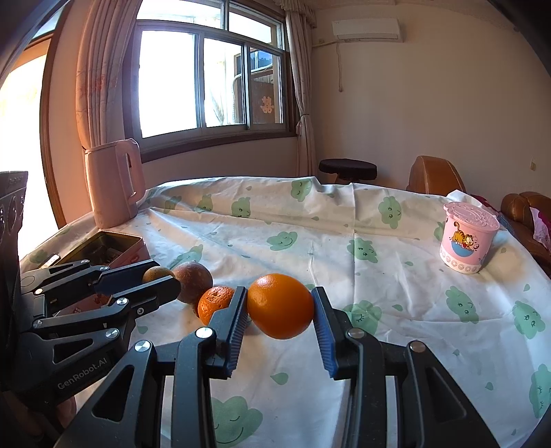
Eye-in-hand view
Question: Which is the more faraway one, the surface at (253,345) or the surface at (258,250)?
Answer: surface at (258,250)

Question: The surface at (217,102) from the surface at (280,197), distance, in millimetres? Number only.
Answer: 1538

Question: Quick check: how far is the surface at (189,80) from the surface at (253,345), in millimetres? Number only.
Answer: 1717

